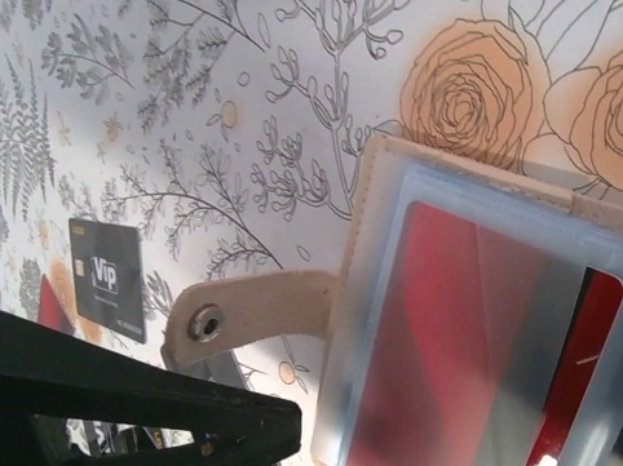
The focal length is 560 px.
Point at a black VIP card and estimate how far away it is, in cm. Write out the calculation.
Position in the image: (102, 242)
Edges: (104, 223), (110, 327)
Size in the image = √((110 - 104)² + (327 - 223)²) = 104 px
Physical size ≈ 5.3 cm
Distance = focal length · physical size / size in the image = 560 · 5.3 / 104 = 28.5 cm
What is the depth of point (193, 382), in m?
0.134
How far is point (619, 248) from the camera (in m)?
0.099
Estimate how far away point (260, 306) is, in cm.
14.6
